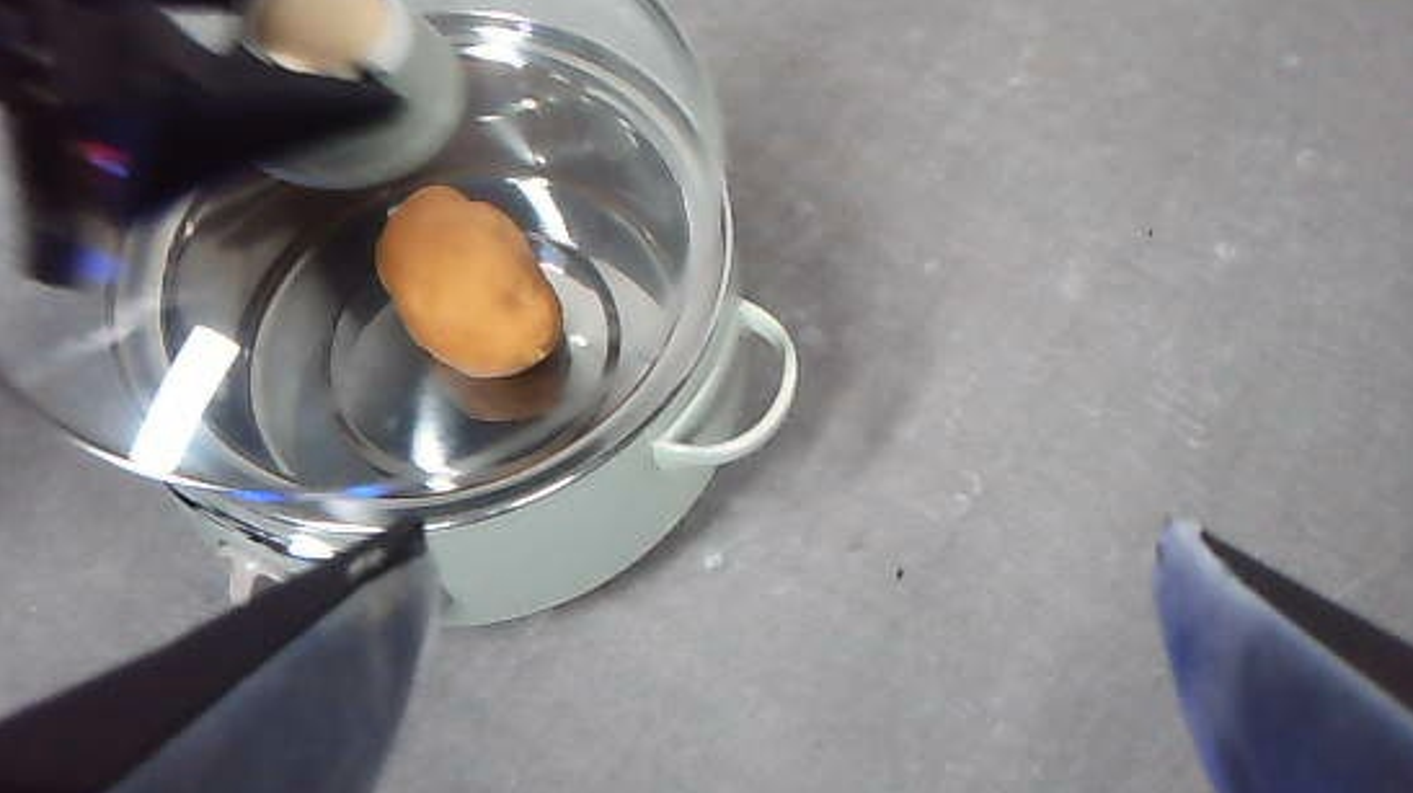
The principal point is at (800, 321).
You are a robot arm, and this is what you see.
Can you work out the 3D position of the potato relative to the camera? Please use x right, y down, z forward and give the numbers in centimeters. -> (-13.7, -1.8, 48.0)
